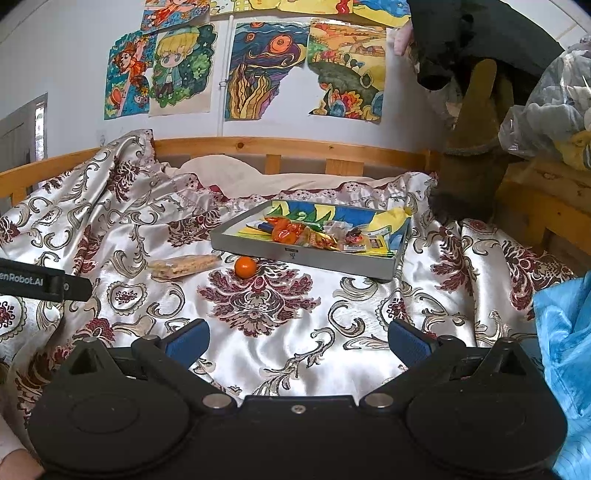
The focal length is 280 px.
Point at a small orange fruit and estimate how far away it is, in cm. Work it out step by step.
Pixel: (246, 267)
Edge pixels: (234, 264), (256, 271)
Apparent size = √((256 − 234)² + (271 − 264)²) = 23 px
True size ≈ 3.6 cm
Depth = focal length × true size / apparent size = 280 × 3.6 / 23 = 43.8 cm
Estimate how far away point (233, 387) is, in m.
0.237
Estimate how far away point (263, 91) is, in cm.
80.5
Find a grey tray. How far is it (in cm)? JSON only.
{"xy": [307, 257], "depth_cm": 44.7}
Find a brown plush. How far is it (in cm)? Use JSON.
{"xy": [477, 148], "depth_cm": 40.0}
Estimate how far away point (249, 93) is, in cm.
81.0
